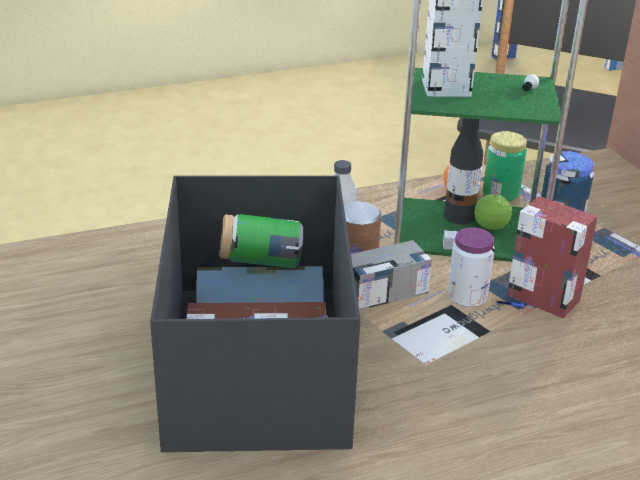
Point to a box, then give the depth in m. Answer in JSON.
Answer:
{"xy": [551, 256], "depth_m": 1.556}

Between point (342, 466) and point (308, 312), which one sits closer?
point (342, 466)

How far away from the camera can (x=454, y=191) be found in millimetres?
1798

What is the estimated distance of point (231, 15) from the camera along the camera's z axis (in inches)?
157.28

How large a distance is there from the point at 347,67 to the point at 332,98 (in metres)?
0.349

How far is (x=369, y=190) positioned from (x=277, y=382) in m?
0.764

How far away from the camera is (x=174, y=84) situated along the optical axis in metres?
4.051

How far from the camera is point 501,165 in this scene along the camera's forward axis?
73.81 inches

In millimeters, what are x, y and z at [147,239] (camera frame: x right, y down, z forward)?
(-314, -1, 1766)

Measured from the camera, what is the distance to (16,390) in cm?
140.6

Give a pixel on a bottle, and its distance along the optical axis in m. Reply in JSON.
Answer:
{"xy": [464, 174], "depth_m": 1.772}

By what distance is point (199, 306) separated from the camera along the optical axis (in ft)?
4.803

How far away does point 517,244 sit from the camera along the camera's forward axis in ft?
5.208

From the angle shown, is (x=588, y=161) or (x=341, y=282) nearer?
(x=341, y=282)

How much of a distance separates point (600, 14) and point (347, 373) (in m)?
1.912

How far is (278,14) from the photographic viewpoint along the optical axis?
4.073 m

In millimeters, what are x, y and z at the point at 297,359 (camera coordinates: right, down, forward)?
(-29, 152, 1235)

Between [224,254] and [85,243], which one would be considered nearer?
[224,254]

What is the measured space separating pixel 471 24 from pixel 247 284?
22.15 inches
